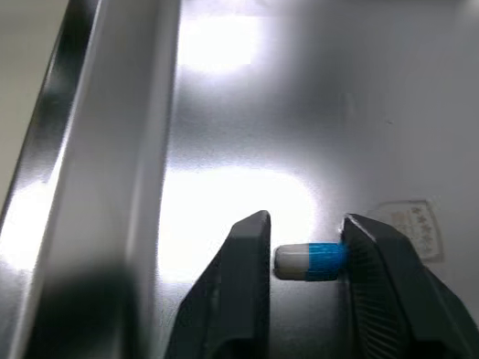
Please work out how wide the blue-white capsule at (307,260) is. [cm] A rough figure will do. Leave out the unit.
1
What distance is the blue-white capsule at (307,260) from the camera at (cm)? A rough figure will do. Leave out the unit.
10
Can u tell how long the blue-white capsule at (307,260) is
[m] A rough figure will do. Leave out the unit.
0.02
